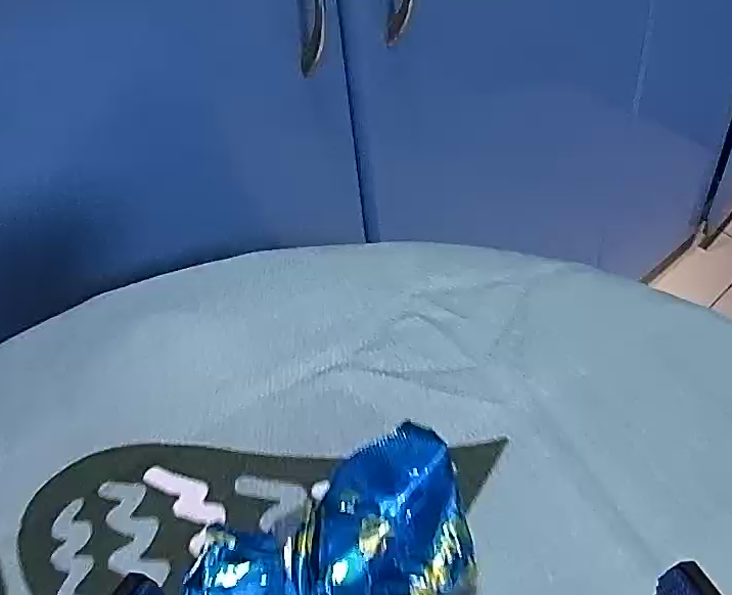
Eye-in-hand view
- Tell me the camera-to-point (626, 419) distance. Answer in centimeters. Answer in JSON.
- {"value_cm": 19}
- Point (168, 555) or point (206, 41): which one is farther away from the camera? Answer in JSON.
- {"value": "point (206, 41)"}
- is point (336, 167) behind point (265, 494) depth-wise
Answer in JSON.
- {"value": true}
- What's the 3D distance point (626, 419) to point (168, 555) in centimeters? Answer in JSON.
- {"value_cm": 15}
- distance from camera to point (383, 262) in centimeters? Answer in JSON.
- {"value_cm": 25}
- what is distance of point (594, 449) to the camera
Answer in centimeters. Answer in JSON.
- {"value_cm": 18}
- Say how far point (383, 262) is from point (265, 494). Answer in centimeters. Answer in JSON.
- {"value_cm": 11}
